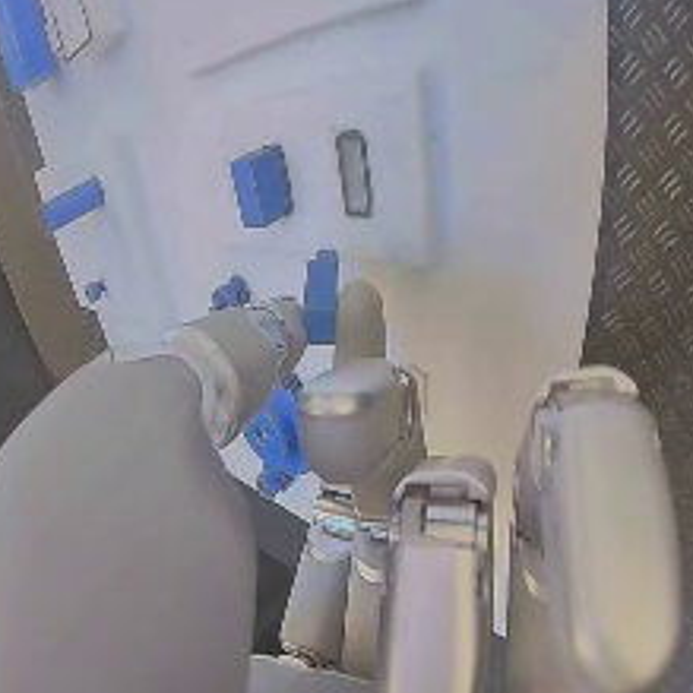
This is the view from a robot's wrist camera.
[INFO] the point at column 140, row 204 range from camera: 8.8 in.
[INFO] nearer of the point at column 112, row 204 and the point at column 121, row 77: The point at column 121, row 77.
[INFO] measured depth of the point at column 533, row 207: 4.7 in.
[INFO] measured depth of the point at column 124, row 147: 8.3 in.
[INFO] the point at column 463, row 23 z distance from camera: 4.2 in.
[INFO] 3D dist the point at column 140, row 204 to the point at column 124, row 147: 1.1 in.
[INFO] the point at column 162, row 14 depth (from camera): 6.2 in.
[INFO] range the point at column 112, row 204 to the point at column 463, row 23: 8.4 in.
